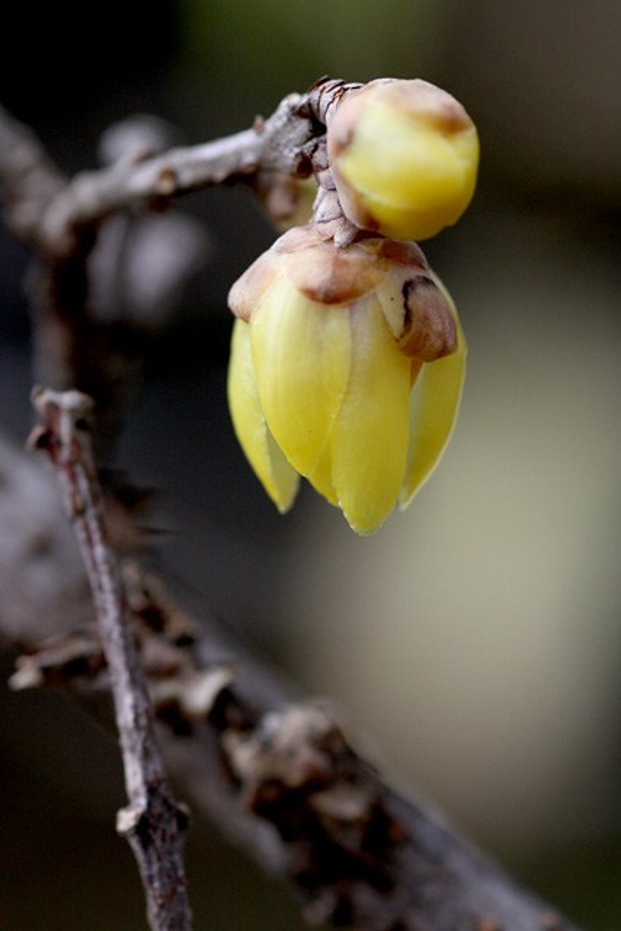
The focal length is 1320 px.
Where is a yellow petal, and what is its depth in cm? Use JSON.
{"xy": [370, 422], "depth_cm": 7.6}
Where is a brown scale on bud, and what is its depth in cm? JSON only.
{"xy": [426, 322], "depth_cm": 7.6}
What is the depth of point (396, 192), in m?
0.07
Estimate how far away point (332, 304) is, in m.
0.08
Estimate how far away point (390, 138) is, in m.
0.07
